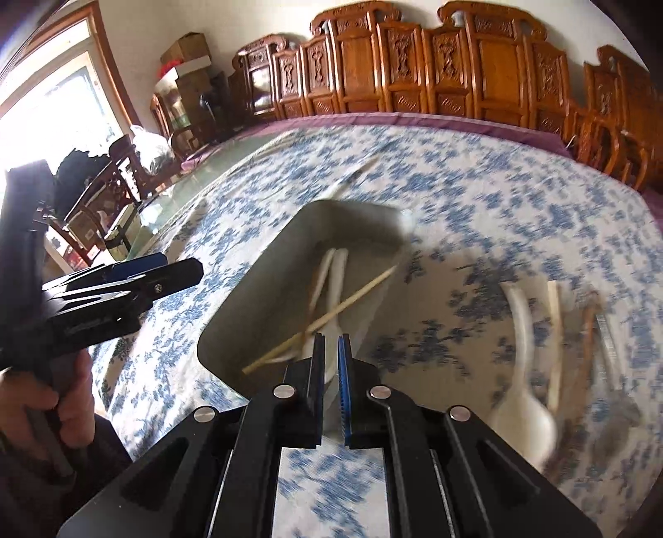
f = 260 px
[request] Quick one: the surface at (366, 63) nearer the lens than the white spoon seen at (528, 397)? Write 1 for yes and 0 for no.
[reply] 0
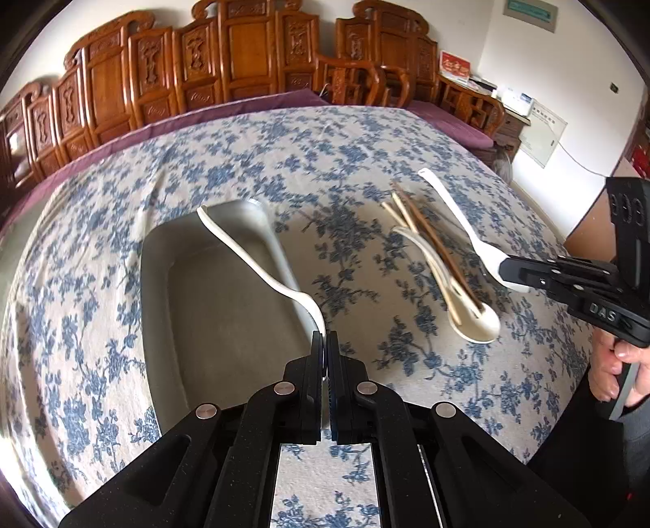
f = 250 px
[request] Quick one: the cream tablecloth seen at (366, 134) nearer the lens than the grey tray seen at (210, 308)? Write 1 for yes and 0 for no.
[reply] 0
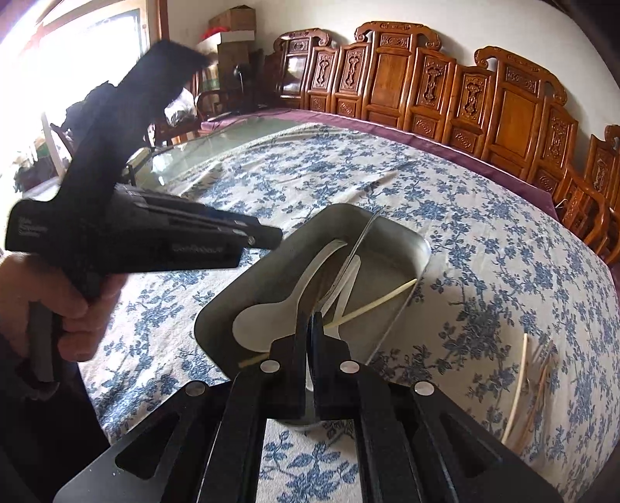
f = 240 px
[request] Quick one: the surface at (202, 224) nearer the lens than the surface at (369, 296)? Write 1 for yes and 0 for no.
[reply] 1
